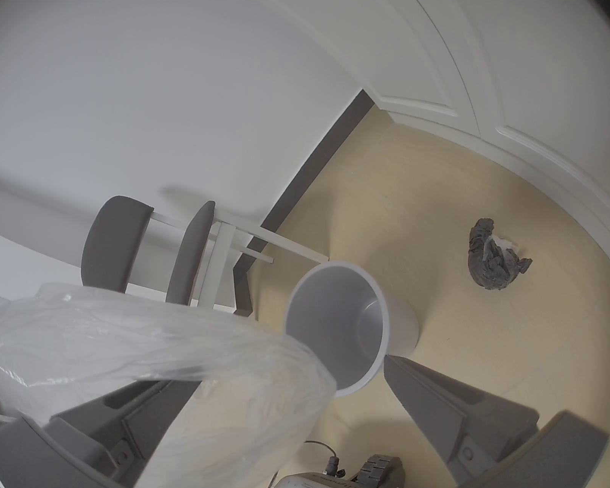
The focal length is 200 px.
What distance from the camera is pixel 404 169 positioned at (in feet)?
1.888

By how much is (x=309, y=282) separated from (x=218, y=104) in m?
0.724

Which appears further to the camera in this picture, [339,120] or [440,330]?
[339,120]

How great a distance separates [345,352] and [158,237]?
97.6 centimetres

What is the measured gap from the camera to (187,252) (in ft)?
1.370

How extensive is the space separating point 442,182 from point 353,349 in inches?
19.94

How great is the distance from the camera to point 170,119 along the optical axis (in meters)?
0.578

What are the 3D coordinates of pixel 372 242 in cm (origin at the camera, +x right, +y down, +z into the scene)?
(20.4, -0.6, 58.4)

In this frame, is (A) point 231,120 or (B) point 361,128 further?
(B) point 361,128

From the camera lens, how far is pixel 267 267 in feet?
3.262

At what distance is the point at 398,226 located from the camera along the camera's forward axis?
0.534 metres

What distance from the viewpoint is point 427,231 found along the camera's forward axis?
1.526 ft

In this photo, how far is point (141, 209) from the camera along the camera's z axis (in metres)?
0.591

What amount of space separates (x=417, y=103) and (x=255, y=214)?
2.620 feet

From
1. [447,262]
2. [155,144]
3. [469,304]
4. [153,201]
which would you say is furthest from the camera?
[153,201]

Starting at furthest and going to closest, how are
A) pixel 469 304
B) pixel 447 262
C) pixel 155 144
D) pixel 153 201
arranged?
1. pixel 153 201
2. pixel 155 144
3. pixel 447 262
4. pixel 469 304

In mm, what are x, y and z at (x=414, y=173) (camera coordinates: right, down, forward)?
(332, -216, 544)

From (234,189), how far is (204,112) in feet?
1.151

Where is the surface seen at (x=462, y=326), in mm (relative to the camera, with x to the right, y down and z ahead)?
(336, 163, 328)

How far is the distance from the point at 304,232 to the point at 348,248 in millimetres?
266

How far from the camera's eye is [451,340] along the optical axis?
1.093 feet

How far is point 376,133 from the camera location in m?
0.723

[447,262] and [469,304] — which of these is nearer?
[469,304]
